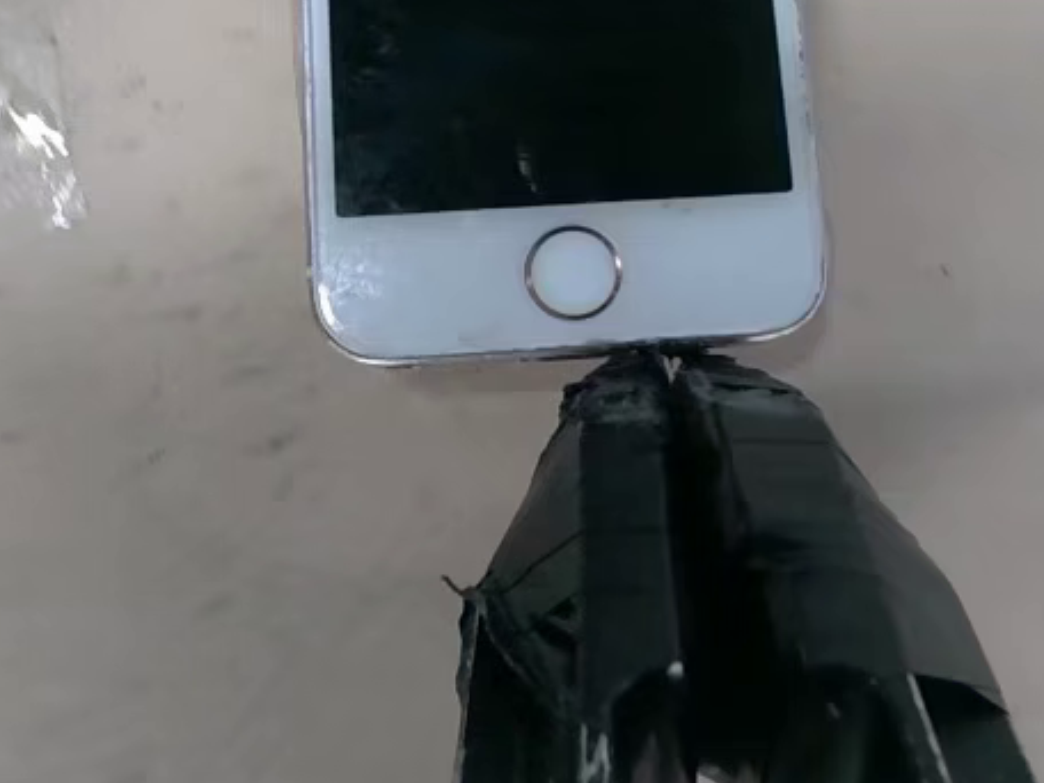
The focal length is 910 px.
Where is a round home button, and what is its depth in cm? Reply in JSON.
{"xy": [575, 275], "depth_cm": 9.9}
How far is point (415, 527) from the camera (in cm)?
10.7
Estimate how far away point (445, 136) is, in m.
0.10
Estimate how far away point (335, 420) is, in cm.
10.7
